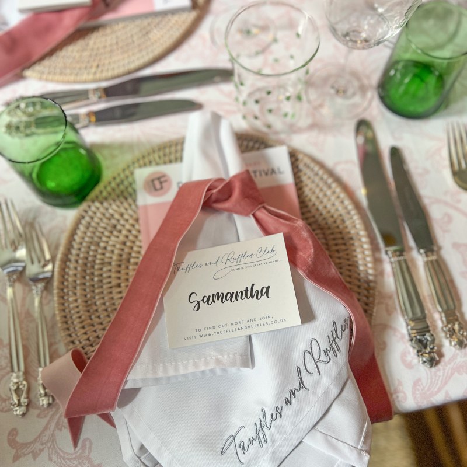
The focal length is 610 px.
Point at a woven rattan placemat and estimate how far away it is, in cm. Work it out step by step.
Location: (119, 241)
Edges: (56, 265), (355, 211)
Apparent size = sqrt((355 - 56)**2 + (265 - 211)**2) = 304 px
Real size ~ 29.9 cm
Depth = focal length * real size / apparent size = 610 * 29.9 / 304 = 60.0 cm
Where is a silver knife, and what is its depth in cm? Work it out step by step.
Location: (394, 242)
Edges: (359, 121), (429, 366)
Apparent size = sqrt((429 - 359)**2 + (366 - 121)**2) = 255 px
Real size ~ 25.2 cm
Depth = focal length * real size / apparent size = 610 * 25.2 / 255 = 60.3 cm
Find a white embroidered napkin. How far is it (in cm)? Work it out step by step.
Location: (195, 238)
Edges: (183, 378), (211, 114)
Apparent size = sqrt((211 - 183)**2 + (378 - 114)**2) = 265 px
Real size ~ 22.3 cm
Depth = focal length * real size / apparent size = 610 * 22.3 / 265 = 51.3 cm
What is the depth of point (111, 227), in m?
0.609
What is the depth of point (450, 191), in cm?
63.0
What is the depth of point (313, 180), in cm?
62.4
